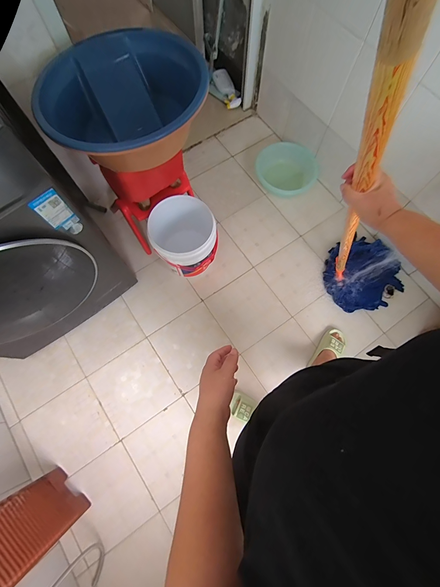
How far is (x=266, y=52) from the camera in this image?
1330 mm

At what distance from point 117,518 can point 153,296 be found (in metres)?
0.890

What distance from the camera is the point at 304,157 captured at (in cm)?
147.4

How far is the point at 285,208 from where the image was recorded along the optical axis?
1.440 metres

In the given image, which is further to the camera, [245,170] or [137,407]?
[245,170]

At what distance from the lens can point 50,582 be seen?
0.873 metres

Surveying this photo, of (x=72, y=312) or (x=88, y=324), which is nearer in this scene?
(x=72, y=312)

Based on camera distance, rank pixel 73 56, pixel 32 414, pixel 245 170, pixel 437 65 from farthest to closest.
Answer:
pixel 245 170 > pixel 32 414 > pixel 437 65 > pixel 73 56

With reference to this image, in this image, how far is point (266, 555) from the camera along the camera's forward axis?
0.182 m

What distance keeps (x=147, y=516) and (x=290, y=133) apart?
1.960 meters

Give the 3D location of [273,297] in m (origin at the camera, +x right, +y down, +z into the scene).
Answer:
(0.257, 0.020, 1.332)

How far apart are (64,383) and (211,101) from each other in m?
1.727

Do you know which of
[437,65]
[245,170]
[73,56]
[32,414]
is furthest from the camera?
[245,170]

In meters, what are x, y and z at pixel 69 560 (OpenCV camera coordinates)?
(-0.544, 0.963, 0.993)

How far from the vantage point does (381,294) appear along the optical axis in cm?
131.4

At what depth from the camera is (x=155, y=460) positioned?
113.3 centimetres

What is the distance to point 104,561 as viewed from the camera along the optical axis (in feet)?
3.328

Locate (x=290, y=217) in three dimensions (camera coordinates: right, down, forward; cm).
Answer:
(36.7, -39.7, 144.4)

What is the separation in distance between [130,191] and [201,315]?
612 mm

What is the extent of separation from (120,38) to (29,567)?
61.31 inches

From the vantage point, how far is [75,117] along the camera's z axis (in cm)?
83.3

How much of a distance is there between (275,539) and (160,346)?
110.5cm

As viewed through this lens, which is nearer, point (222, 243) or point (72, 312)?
point (72, 312)
